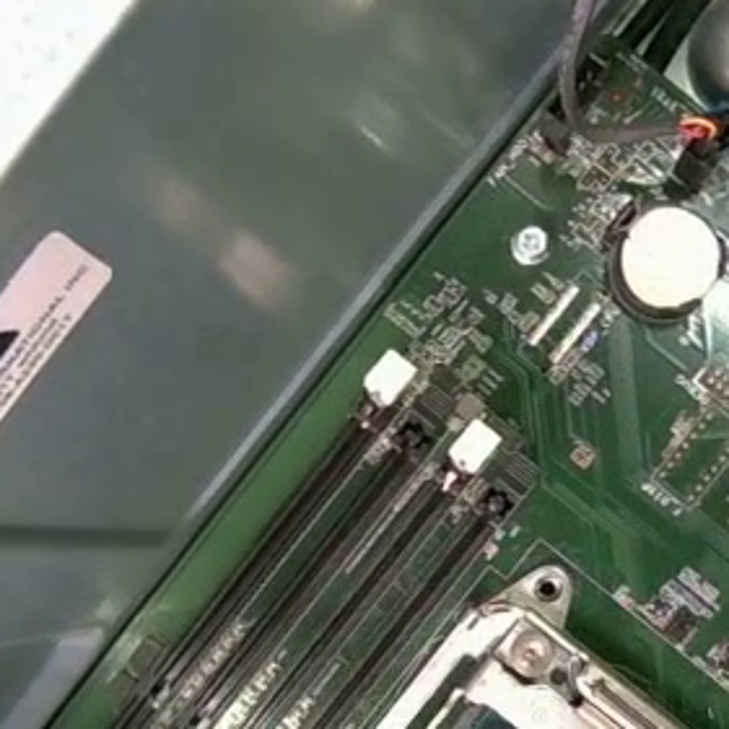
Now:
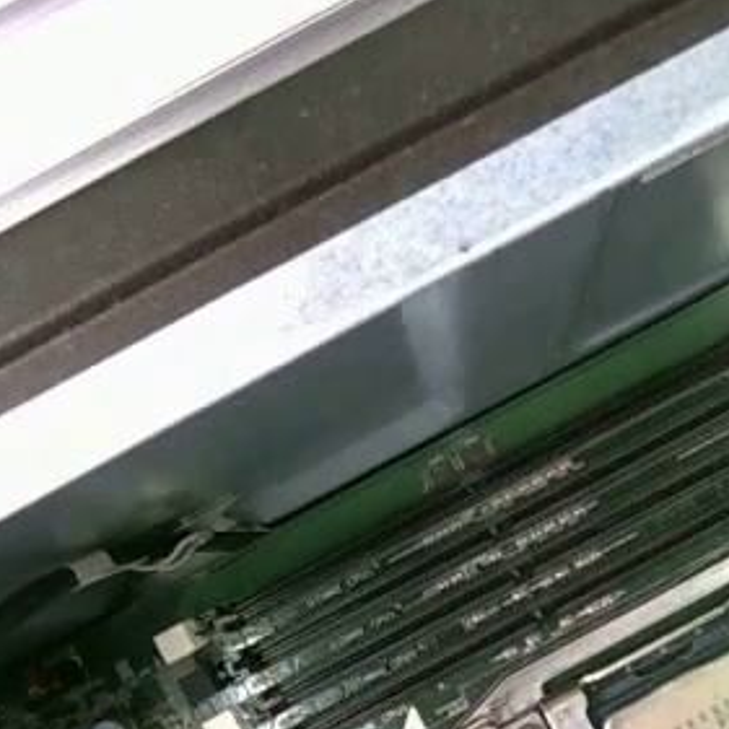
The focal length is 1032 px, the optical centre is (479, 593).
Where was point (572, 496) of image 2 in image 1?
[257, 655]
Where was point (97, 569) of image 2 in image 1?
out of view
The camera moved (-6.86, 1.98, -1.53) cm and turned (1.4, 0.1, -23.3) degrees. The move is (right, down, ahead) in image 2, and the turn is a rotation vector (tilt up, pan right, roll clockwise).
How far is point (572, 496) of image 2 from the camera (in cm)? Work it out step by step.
Match in image 1: (257, 655)
Lens distortion: small
With the camera's turn undone = (257, 655) rotated by (-1.4, -0.1, 23.3) degrees = (244, 586)
Parallax in x = 244 - 572 = -328 px
Pixels from centre = 244 - 479 = -235 px
Depth = (focal length * move right - pixels from centre * move ahead) / parallax = (1032 * (-6.86) - (-235) * (-1.53)) / (-328) = (-7079.52 - 359.55) / (-328) = -7439.07 / (-328) = 22.7 cm
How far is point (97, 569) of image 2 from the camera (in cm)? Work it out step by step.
Match in image 1: out of view, so can't triangulate
Depth by eye ~ 18.5 cm
